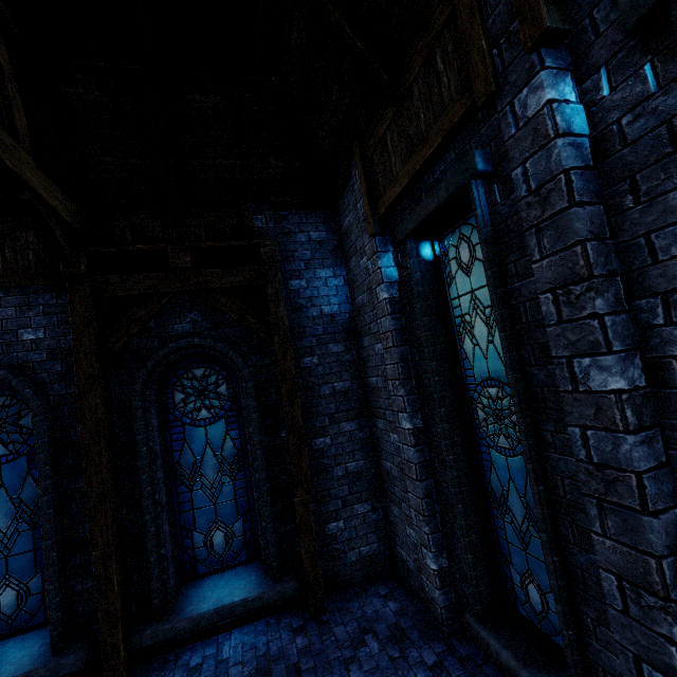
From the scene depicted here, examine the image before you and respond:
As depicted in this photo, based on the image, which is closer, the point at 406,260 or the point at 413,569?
the point at 406,260

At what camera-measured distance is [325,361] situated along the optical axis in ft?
21.1

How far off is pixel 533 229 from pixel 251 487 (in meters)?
5.91

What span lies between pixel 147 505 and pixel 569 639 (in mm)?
5342

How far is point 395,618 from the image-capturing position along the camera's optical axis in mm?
5125

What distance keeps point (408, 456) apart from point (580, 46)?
4624 mm

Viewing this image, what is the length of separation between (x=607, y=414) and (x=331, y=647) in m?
5.01

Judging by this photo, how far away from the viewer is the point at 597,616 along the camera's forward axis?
2707 millimetres

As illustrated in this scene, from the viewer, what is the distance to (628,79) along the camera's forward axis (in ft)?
6.72

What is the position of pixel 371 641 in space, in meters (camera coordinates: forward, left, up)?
(4.76, -0.47, -4.26)

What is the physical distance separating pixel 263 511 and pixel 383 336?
3493 mm

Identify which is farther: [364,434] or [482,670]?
[364,434]

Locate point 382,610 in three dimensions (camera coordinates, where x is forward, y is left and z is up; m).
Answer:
(5.32, -0.69, -4.28)

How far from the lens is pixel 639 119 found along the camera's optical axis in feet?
6.64

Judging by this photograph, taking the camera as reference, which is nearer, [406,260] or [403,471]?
[406,260]

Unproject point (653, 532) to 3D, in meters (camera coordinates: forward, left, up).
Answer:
(2.00, -1.86, -1.15)

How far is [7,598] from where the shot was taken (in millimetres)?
5059

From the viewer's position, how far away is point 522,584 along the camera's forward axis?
3805 mm

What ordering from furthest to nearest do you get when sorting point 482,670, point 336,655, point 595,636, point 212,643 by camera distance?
1. point 212,643
2. point 336,655
3. point 482,670
4. point 595,636

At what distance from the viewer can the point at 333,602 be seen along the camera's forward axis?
5699 mm

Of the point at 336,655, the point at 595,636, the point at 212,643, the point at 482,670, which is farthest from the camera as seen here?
the point at 212,643

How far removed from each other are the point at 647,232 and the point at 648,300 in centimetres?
42

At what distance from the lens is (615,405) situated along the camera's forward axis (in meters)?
2.11
